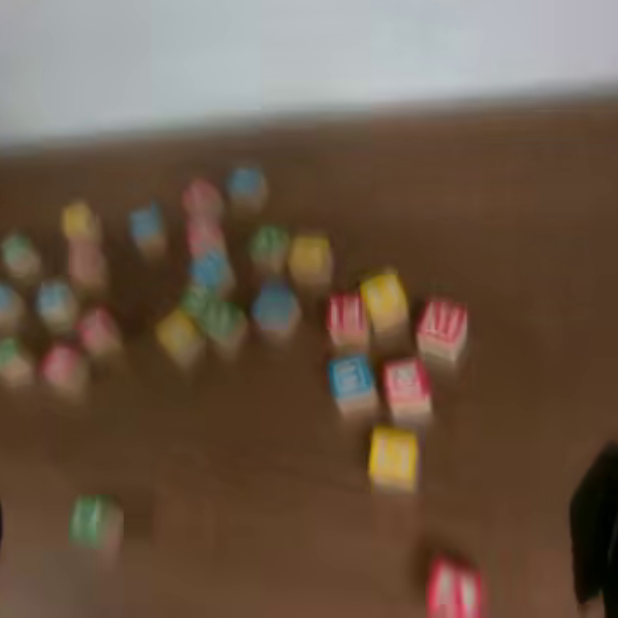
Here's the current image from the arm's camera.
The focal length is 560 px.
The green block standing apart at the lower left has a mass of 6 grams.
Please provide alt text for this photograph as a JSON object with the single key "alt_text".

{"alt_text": "A blurry view of colourful toy blocks scattered across a brown surface."}

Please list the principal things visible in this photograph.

Coloured blocks, brown surface, pale background, dark gripper parts

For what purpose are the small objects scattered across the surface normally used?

Children's play and learning

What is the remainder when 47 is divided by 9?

The remainder is 2.

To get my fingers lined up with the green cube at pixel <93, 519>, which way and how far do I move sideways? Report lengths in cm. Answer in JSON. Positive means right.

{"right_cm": -13.3}

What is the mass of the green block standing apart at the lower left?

6 grams

